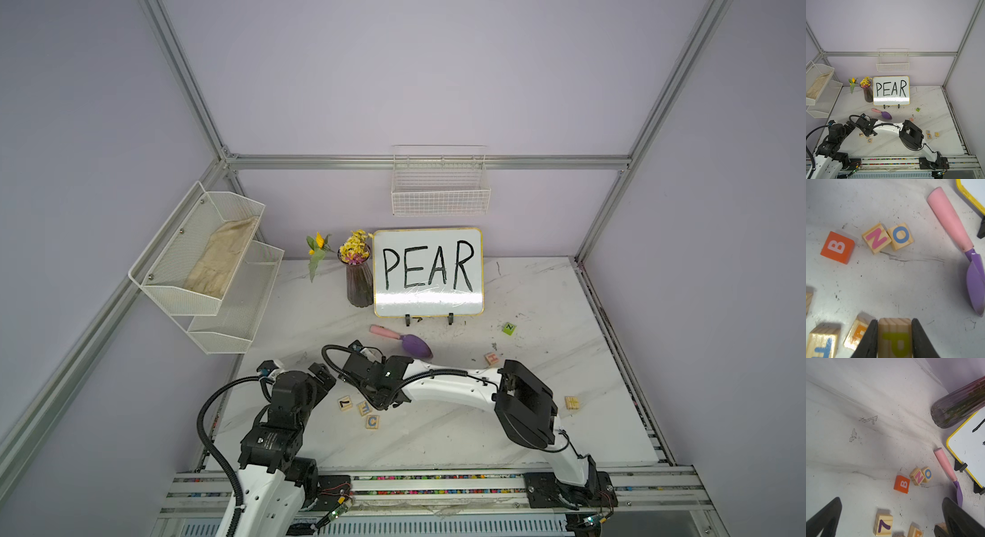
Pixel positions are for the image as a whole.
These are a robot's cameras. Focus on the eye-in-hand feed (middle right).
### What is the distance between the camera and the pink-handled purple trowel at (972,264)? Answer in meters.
0.153

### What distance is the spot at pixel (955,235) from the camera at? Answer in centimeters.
16.9

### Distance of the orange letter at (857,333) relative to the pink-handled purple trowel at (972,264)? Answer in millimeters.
176

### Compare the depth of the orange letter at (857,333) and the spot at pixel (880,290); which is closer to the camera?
orange letter at (857,333)

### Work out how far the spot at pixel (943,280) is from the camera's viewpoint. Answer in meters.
0.175

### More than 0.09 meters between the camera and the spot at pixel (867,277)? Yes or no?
Yes

